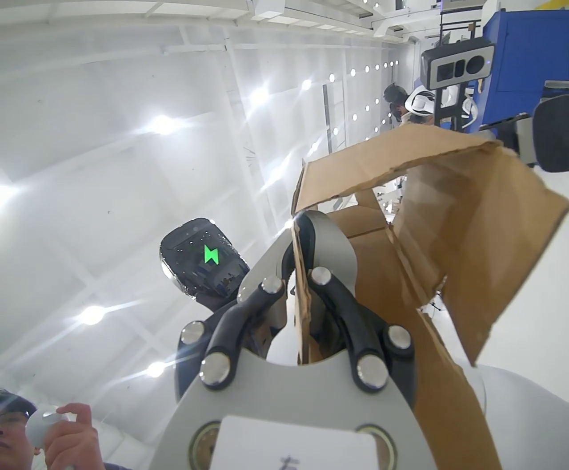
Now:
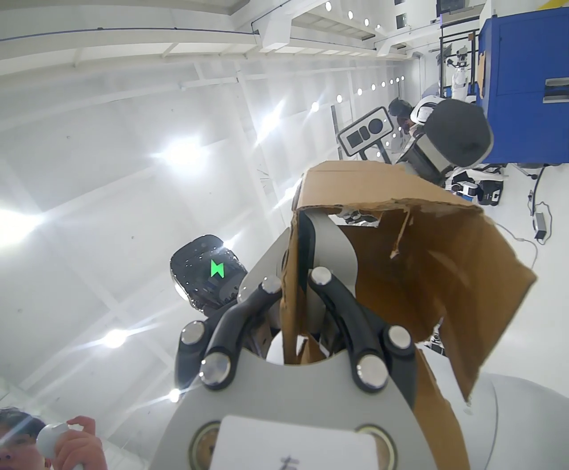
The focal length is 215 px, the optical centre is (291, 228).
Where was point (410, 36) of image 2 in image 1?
[408, 19]
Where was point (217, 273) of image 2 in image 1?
[211, 259]
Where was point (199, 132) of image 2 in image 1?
[183, 103]
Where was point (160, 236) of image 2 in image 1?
[139, 212]
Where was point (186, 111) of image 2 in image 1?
[169, 78]
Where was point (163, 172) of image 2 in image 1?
[143, 144]
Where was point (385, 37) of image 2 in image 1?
[383, 17]
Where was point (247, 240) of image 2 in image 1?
[232, 221]
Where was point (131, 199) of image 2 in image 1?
[108, 171]
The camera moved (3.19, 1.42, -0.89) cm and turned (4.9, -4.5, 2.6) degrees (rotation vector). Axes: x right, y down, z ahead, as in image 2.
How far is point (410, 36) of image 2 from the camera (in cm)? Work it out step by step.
Match in image 1: (408, 19)
Lens distortion: too large to triangulate
Depth by eye ≈ 600.7 cm
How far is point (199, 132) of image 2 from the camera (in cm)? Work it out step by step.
Match in image 1: (183, 103)
Lens distortion: too large to triangulate
Depth by eye ≈ 384.5 cm
